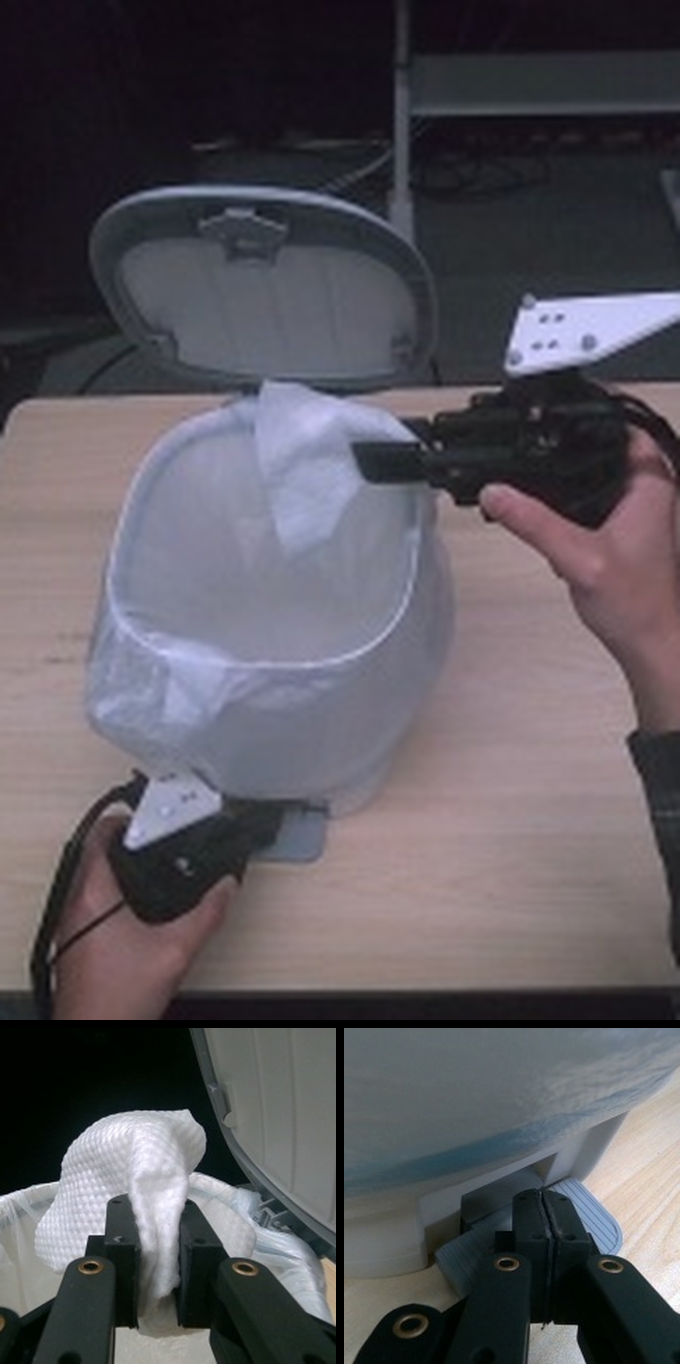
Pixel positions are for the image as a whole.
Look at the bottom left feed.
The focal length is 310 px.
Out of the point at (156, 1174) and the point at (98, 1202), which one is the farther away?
The point at (98, 1202)
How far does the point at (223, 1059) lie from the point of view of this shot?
21.5 cm
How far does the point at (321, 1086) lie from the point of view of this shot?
14.0 cm
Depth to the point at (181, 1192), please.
9.6 cm
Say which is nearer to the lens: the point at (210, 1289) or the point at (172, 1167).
The point at (210, 1289)
